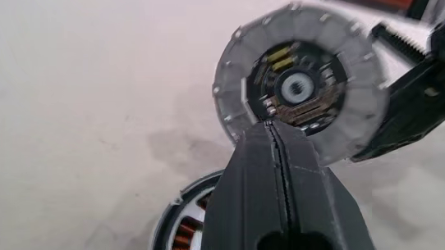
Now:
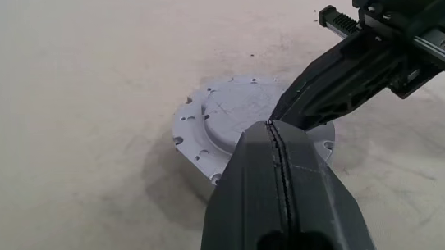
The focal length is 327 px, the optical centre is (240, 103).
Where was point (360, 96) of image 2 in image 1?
moved
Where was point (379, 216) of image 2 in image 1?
out of view
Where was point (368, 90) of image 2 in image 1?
moved
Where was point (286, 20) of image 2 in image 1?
hidden
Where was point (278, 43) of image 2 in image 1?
hidden
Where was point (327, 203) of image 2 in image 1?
on the gripper
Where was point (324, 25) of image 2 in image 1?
moved
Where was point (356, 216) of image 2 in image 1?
on the gripper
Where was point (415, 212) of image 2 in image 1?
out of view
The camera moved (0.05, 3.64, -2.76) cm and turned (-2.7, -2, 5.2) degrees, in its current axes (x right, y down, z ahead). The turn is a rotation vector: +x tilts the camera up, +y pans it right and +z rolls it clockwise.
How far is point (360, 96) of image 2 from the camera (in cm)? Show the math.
Same point in image 1: it moved, so can't triangulate
Depth by eye: about 15.7 cm
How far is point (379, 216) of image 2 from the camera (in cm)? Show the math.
Same point in image 1: out of view, so can't triangulate
Depth by eye: about 16.7 cm
